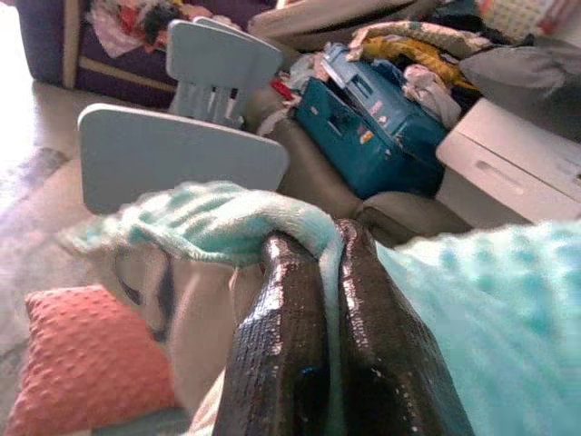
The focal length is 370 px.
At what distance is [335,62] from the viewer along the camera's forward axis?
4.370ft

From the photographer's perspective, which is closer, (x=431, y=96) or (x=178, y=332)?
(x=178, y=332)

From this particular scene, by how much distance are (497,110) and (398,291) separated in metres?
1.06

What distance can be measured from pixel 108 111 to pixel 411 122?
76.6 centimetres

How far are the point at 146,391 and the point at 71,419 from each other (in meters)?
0.10

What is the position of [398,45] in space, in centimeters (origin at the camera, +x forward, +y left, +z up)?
(124.0, -35.8, 58.4)

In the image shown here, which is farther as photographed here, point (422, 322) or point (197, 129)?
point (197, 129)

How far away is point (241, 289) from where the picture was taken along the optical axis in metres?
0.11

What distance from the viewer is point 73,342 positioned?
559 mm

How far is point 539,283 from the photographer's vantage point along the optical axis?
13.8 cm

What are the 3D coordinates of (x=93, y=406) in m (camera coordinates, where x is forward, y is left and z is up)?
(0.514, 0.278, -0.264)

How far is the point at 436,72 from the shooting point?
1.18 m

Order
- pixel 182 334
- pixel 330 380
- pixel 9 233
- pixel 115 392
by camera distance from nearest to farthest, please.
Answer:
1. pixel 330 380
2. pixel 182 334
3. pixel 115 392
4. pixel 9 233

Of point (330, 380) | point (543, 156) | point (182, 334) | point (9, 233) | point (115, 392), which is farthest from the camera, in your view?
point (9, 233)

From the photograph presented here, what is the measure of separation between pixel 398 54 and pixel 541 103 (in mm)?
598

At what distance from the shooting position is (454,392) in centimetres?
6.0

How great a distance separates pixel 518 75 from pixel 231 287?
93.7cm

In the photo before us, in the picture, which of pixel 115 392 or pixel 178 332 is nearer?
pixel 178 332

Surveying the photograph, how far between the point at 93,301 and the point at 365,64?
1093 mm

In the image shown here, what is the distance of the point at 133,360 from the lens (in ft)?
1.85

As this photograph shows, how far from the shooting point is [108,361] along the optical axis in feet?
1.80

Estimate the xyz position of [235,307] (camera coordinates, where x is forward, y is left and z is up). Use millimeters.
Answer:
(107, 17, -26)

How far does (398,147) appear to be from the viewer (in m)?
1.03
